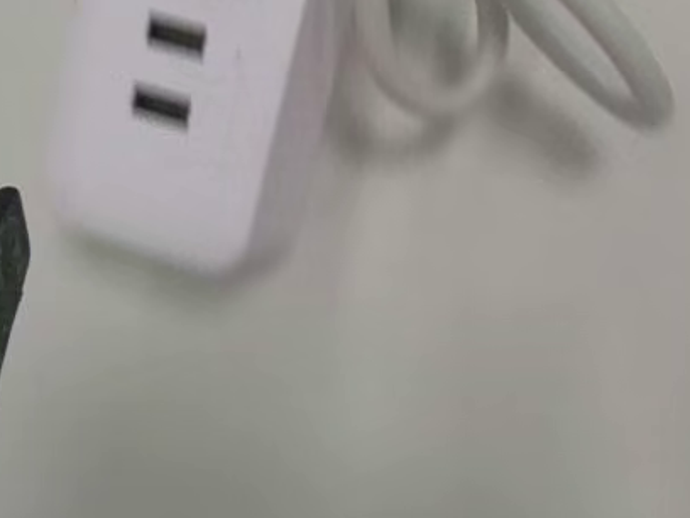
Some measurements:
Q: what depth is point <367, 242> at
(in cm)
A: 27.1 cm
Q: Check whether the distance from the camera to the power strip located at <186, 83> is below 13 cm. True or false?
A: False
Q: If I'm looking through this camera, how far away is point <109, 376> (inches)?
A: 11.8 in
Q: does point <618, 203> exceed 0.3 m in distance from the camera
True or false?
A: False
